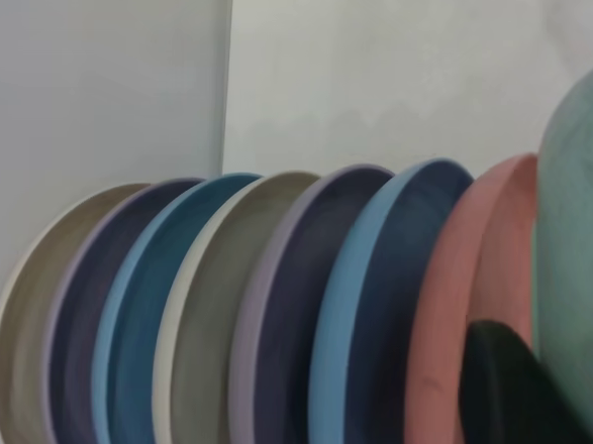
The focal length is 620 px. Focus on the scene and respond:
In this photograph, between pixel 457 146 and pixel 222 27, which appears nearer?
pixel 457 146

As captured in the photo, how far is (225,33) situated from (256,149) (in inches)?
5.27

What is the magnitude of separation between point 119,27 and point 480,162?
0.302 meters

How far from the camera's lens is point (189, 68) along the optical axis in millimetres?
553

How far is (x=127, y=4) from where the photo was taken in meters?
0.509

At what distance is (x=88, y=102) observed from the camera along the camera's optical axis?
47.6 centimetres

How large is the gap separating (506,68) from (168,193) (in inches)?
9.62

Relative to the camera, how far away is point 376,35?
0.472m

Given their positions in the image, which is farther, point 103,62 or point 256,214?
point 103,62

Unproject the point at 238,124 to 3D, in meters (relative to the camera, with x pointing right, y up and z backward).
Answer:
(-0.049, 0.083, -0.523)

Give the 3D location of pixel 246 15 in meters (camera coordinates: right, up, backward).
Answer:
(-0.043, 0.180, -0.543)

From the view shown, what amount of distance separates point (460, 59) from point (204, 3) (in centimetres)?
25.0

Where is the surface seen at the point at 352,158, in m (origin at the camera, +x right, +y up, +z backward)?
(0.042, 0.047, -0.462)

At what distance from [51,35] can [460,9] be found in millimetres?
293

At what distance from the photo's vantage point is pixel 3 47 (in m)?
0.421

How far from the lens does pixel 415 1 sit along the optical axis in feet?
1.514

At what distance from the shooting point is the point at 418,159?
43.6 centimetres

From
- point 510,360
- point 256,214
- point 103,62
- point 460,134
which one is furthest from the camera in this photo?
point 103,62

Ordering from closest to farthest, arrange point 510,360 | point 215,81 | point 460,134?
point 510,360 → point 460,134 → point 215,81

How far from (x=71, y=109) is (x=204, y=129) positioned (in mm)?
126

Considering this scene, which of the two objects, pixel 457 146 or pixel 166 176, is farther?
pixel 166 176

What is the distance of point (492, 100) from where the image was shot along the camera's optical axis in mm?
417

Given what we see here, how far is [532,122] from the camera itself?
401mm
